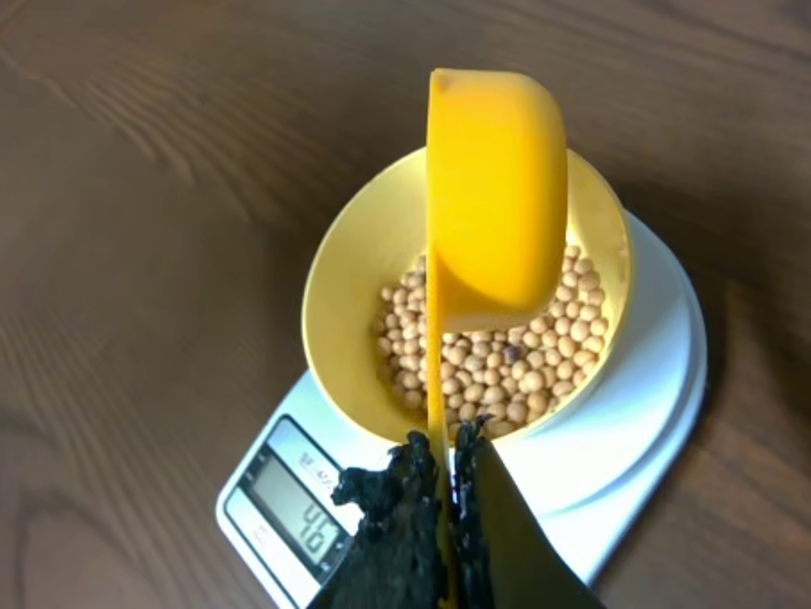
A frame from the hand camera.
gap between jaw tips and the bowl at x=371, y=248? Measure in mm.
155 mm
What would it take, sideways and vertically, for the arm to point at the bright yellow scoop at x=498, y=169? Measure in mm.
14 mm to the right and 44 mm up
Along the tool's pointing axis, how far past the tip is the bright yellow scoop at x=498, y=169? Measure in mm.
42 mm
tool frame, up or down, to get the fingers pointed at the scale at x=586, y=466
down
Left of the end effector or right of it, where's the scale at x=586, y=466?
right
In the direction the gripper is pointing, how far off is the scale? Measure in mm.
84 mm
